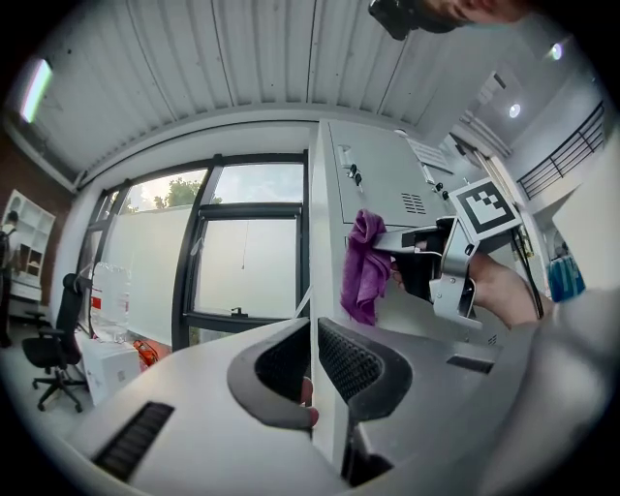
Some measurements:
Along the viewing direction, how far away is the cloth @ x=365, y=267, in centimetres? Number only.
21.0
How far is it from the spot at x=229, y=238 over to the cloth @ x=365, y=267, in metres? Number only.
1.054
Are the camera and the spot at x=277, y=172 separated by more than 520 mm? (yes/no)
yes
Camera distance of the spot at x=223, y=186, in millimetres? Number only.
1230
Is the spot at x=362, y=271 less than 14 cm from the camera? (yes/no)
no
